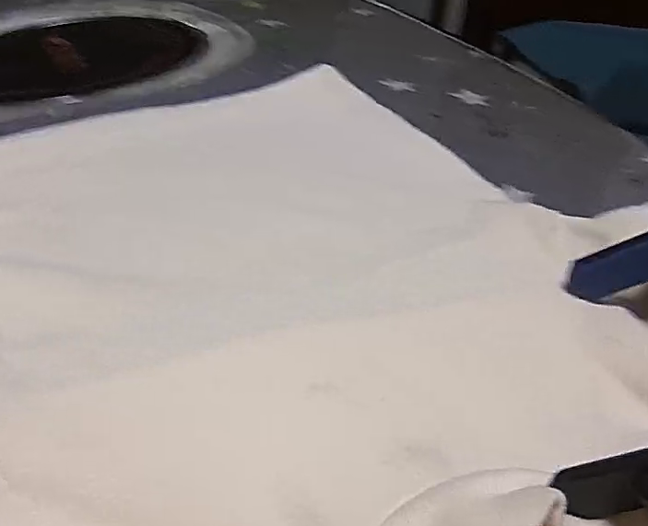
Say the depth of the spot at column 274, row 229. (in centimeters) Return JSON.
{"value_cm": 29.1}
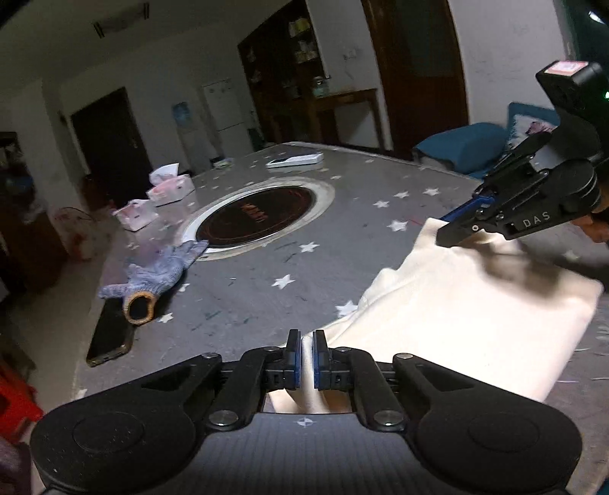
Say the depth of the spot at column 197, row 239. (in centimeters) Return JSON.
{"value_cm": 48.8}
